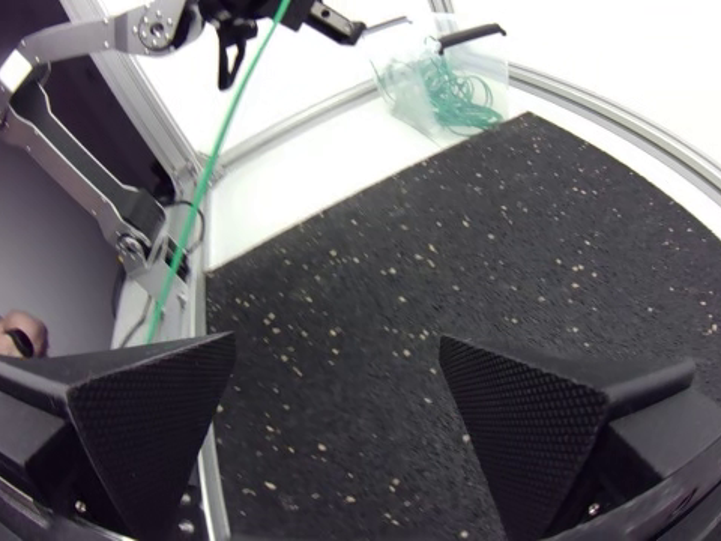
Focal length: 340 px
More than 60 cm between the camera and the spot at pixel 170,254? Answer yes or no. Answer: no
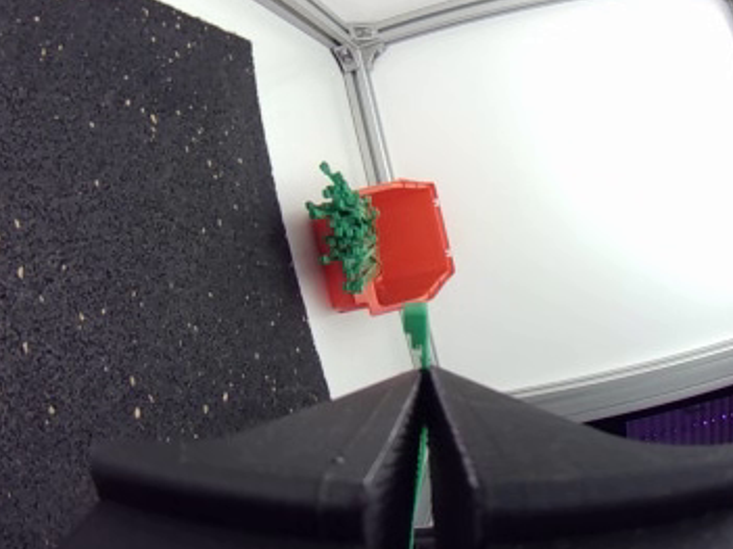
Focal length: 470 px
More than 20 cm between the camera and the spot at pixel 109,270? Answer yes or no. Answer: yes
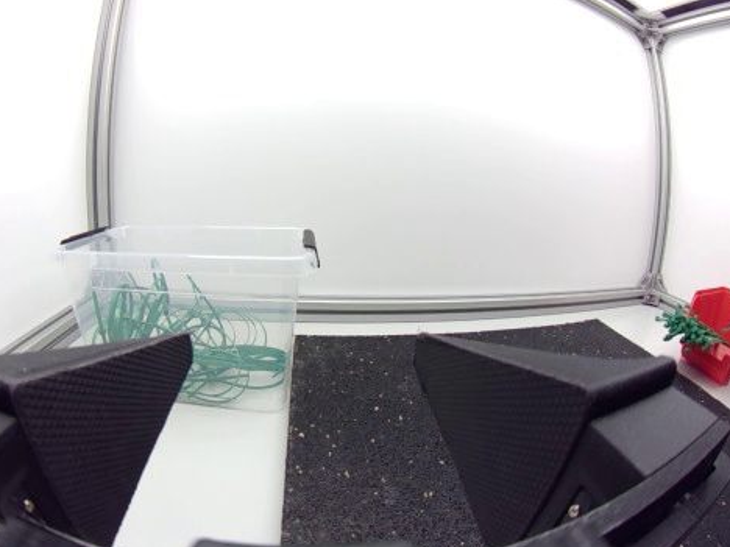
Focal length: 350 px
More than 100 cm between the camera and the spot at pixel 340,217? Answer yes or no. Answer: no
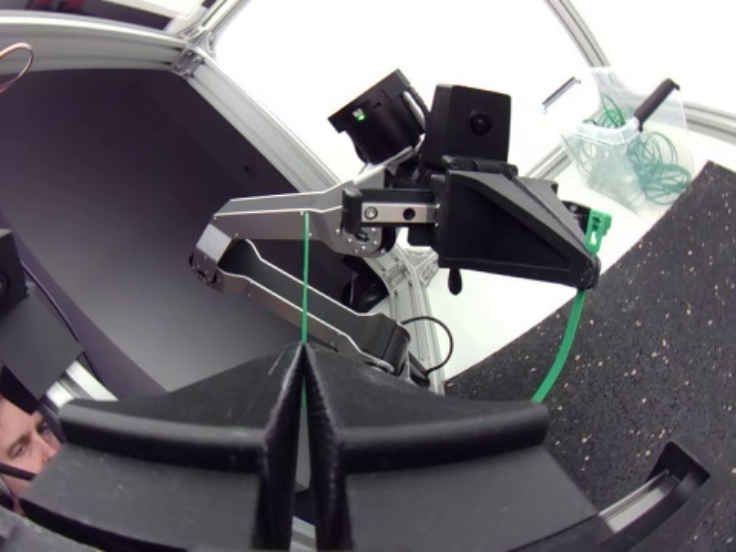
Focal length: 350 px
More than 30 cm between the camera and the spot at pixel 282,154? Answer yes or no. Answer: yes
